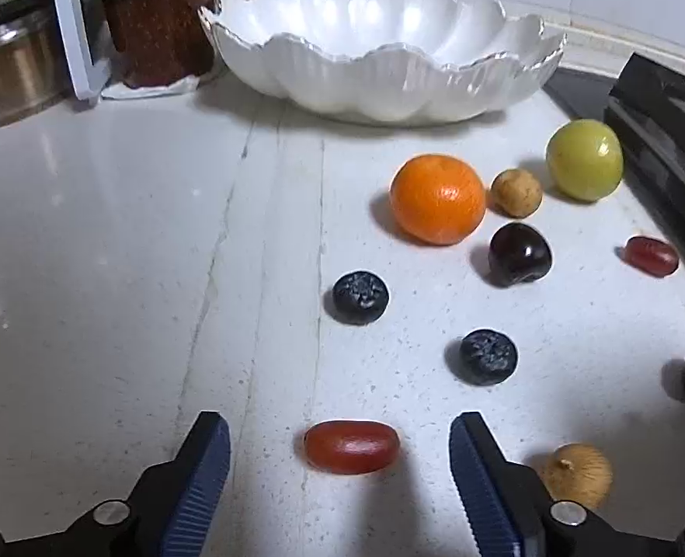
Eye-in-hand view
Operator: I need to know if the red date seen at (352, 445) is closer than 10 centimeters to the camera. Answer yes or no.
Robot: no
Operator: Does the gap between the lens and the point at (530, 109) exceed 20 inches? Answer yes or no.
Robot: no
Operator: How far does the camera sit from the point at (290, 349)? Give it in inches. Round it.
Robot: 7 inches
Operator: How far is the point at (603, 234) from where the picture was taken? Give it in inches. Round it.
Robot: 10 inches
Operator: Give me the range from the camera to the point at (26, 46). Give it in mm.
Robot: 310 millimeters
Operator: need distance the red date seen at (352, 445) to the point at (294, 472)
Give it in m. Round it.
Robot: 0.02 meters
